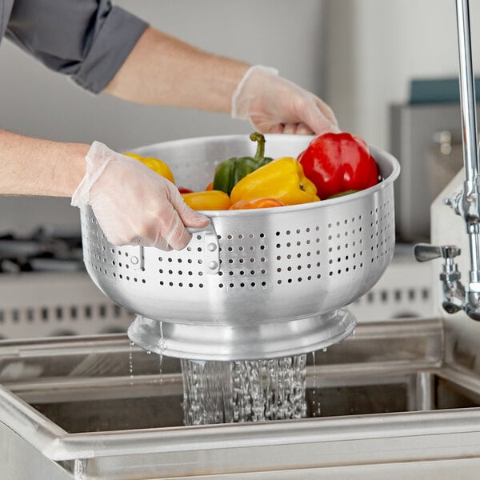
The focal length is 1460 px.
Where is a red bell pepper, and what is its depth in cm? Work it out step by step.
Location: (338, 164)
Edges: (298, 157), (378, 171)
Size in the image = sqrt((378 - 298)**2 + (171 - 157)**2) = 81 px
True size ~ 9.9 cm
Distance = focal length * true size / size in the image = 1460 * 9.9 / 81 = 178.4 cm
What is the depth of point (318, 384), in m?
1.935
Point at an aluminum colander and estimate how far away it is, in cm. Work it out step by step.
Location: (250, 262)
Edges: (101, 289), (394, 236)
Size in the image = sqrt((394 - 101)**2 + (289 - 236)**2) = 298 px
True size ~ 32.9 cm
Distance = focal length * true size / size in the image = 1460 * 32.9 / 298 = 161.2 cm
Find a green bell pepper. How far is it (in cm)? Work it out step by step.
Location: (240, 166)
Edges: (213, 189), (264, 145)
Size in the image = sqrt((264 - 213)**2 + (189 - 145)**2) = 67 px
True size ~ 8.3 cm
Distance = focal length * true size / size in the image = 1460 * 8.3 / 67 = 180.9 cm
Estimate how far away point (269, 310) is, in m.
1.593
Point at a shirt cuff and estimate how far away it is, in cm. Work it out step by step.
Location: (110, 50)
Edges: (85, 89), (132, 14)
Size in the image = sqrt((132 - 85)**2 + (89 - 14)**2) = 89 px
True size ~ 13.4 cm
Distance = focal length * true size / size in the image = 1460 * 13.4 / 89 = 219.8 cm
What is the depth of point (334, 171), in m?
1.782
